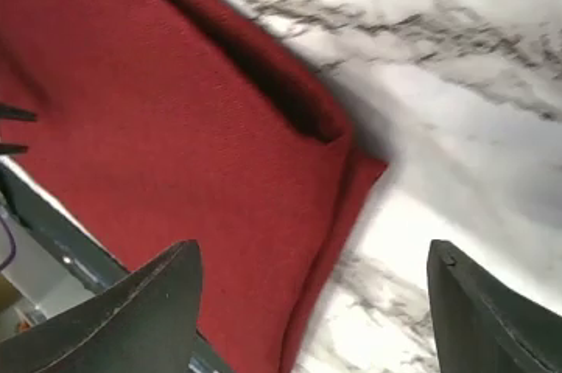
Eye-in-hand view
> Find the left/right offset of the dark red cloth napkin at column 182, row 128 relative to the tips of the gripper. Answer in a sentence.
Measured sideways from the fingers, the position of the dark red cloth napkin at column 182, row 128 is 0.053 metres to the left.
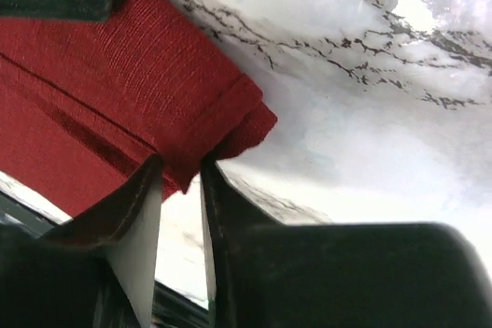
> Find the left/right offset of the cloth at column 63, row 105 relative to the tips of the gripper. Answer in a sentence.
Measured sideways from the fingers, the position of the cloth at column 63, row 105 is 0.048 metres to the left.
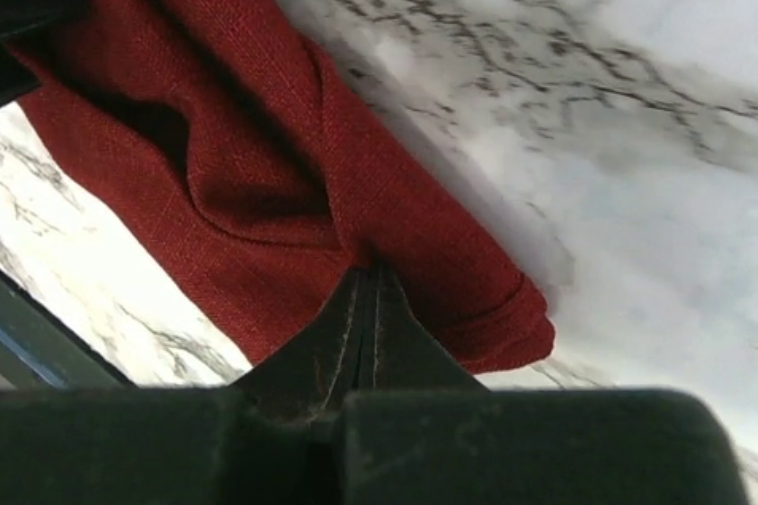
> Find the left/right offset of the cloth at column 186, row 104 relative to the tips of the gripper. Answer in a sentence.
Measured sideways from the fingers, the position of the cloth at column 186, row 104 is 0.042 metres to the left.
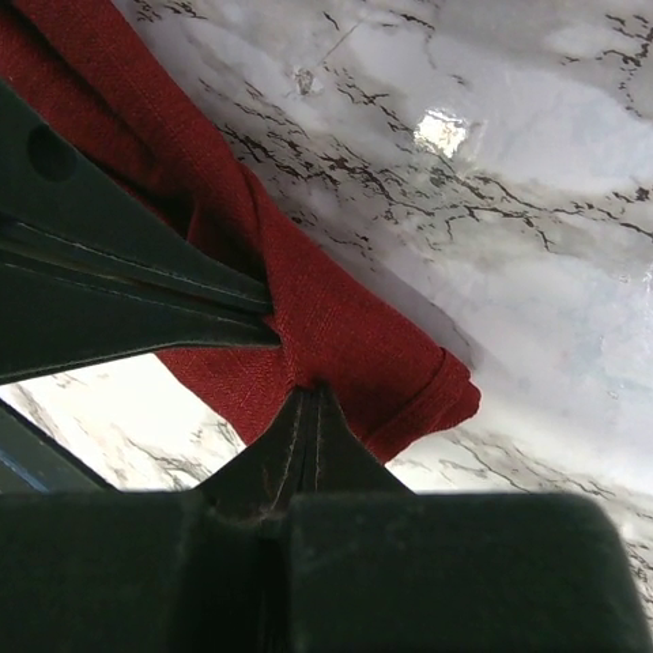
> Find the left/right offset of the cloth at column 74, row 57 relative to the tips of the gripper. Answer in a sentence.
Measured sideways from the fingers, the position of the cloth at column 74, row 57 is 0.061 metres to the left.
